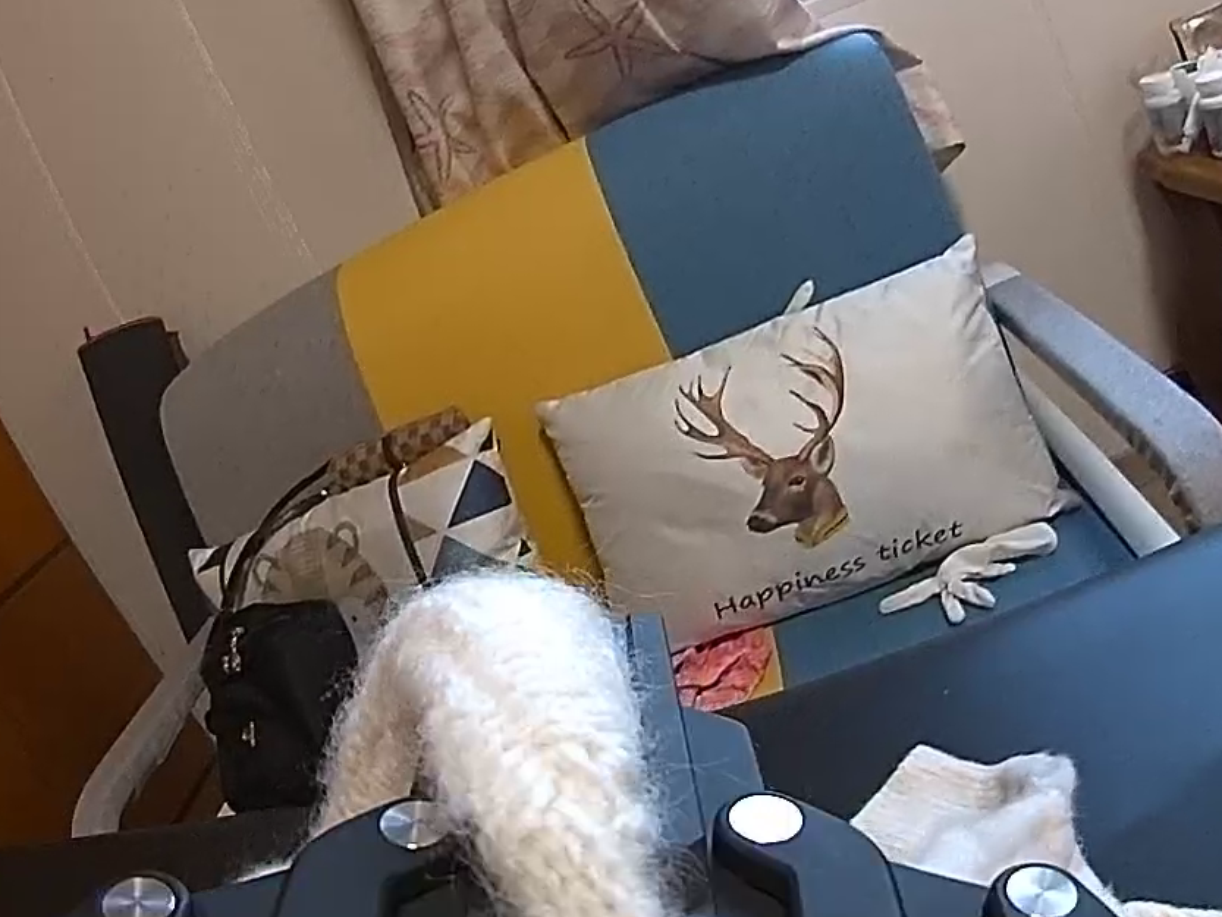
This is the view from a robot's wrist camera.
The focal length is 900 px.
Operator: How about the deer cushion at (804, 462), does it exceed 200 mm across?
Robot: yep
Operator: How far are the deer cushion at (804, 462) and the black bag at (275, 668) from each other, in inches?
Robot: 24.8
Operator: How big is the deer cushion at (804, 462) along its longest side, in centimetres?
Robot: 49.0
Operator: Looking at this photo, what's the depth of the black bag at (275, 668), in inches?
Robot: 38.1
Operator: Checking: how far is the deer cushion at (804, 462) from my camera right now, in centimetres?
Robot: 88.7
